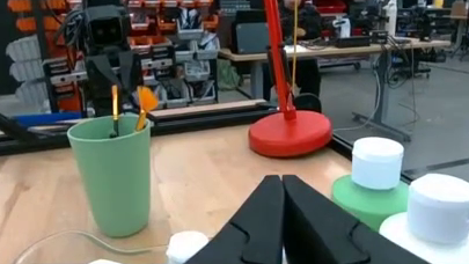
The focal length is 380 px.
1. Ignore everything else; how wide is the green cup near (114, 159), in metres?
0.070
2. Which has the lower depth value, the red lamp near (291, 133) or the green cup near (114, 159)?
green cup
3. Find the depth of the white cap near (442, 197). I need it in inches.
6.3
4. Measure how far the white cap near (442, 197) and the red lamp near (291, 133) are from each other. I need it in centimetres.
46.8
